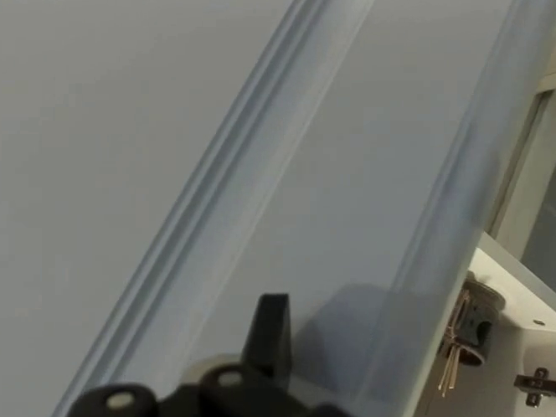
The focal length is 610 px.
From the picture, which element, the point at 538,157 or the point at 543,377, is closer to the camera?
the point at 543,377

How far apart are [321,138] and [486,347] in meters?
0.541

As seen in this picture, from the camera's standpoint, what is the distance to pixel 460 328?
2.113ft

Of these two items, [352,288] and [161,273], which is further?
[161,273]

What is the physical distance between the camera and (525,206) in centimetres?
105.5

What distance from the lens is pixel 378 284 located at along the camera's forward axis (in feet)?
0.511

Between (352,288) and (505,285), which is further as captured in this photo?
(505,285)

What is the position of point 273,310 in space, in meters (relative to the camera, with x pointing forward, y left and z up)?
(0.145, 0.001, -0.024)

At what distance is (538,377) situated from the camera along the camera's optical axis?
65.7cm

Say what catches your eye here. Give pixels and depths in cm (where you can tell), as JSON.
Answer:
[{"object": "large pale door panel", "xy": [53, 185]}, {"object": "dark cup", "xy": [475, 321], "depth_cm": 65.0}]

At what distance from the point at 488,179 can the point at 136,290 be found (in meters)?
0.103

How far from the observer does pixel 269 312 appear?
0.144 meters

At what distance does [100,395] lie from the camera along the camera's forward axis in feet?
0.361

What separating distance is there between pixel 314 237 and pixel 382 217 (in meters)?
0.019

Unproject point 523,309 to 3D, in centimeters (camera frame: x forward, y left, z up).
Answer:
(66.9, -27.9, -11.5)

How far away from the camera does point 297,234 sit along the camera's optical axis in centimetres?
17.1

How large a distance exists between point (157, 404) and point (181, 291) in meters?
0.063

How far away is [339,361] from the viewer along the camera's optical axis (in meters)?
0.149
